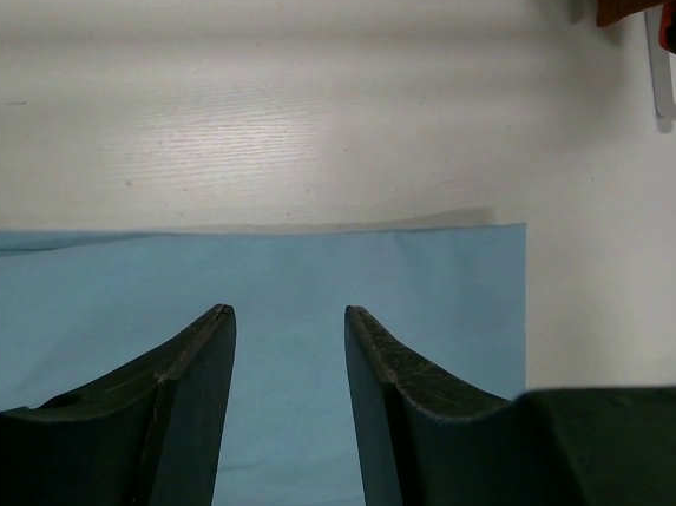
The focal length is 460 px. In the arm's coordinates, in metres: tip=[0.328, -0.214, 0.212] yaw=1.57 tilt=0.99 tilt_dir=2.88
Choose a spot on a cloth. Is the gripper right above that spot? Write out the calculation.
Cloth: pixel (34, 315)
Where the gripper would land: (197, 300)
Offset right in the image ≈ -0.101 m
Offset up in the image ≈ -0.008 m
Image right, in the arm's axes = (cos(yaw), sin(yaw)) = (cos(1.57), sin(1.57)) = (0.001, 1.000)
Image up, in the arm's axes = (-sin(yaw), cos(yaw)) = (-1.000, 0.001)
Move = offset right · image right + offset up · image up = -0.101 · (0.001, 1.000) + (-0.008) · (-1.000, 0.001) = (0.008, -0.101) m
Goal = tip + move = (0.328, -0.214) + (0.008, -0.101) = (0.336, -0.315) m
Distance to move = √(0.008² + (-0.101)²) = 0.101 m
Lined up (within 0.02 m)? 0.101 ≥ 0.02, so no
